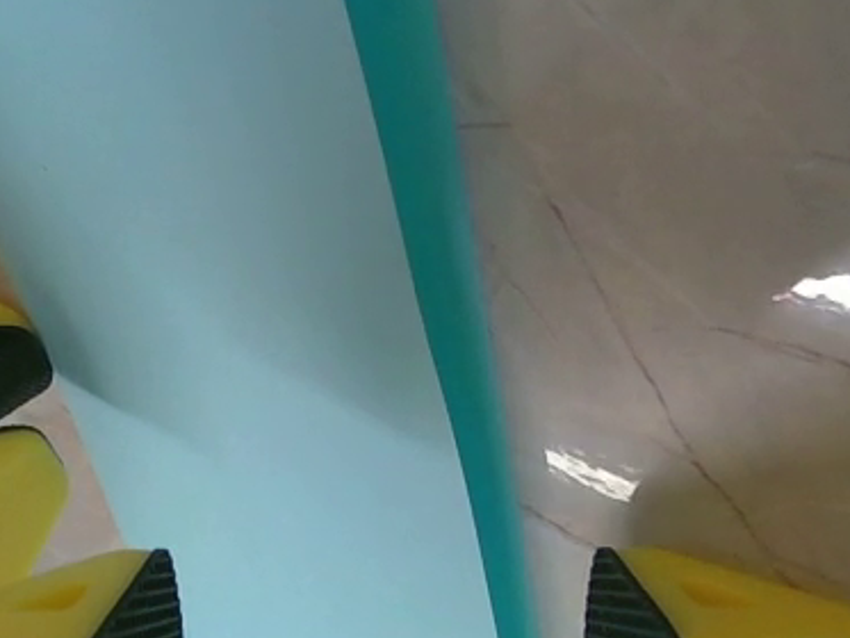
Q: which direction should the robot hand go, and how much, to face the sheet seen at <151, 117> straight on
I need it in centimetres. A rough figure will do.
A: 3 to the left and 4 up
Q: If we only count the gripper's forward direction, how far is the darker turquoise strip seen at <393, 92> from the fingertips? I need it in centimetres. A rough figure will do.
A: 1
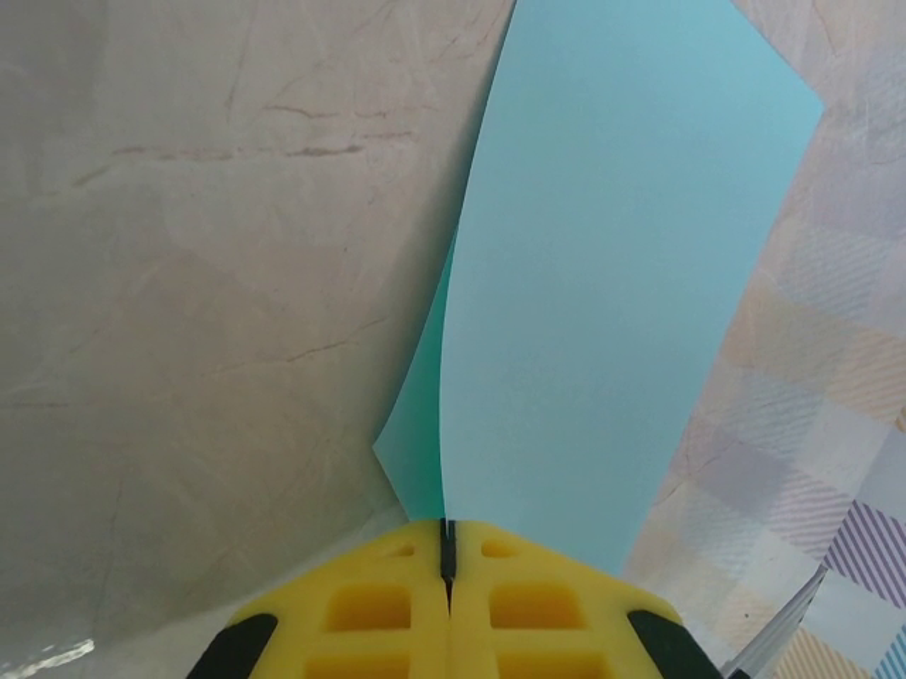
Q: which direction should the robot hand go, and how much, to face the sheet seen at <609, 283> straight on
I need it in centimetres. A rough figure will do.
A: 3 to the right and 3 up
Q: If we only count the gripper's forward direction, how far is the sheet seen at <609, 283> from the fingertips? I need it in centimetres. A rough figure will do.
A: 4
